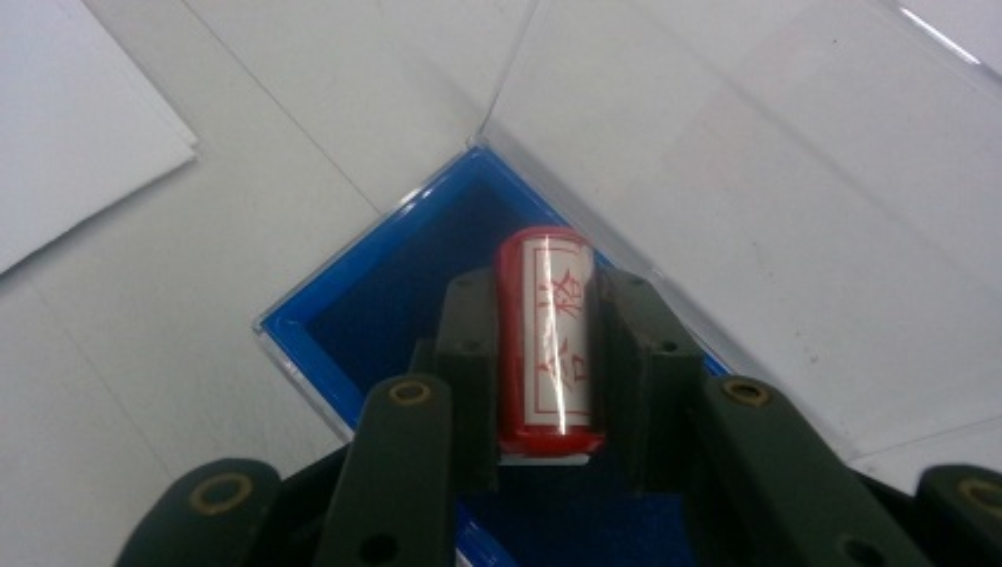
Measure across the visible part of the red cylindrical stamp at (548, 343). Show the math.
Real size ≈ 4.5 cm
Edge pixels: (547, 227), (550, 456)
Size in the image = √((550 - 547)² + (456 - 227)²) = 229 px
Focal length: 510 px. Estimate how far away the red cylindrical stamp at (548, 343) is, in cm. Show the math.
Distance = focal length · real size / size in the image = 510 · 4.5 / 229 = 10.0 cm
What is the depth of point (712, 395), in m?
0.070
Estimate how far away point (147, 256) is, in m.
0.155
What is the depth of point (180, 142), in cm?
16.5
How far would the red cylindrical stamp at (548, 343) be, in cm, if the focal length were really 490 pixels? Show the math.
Distance = focal length · real size / size in the image = 490 · 4.5 / 229 = 9.6 cm
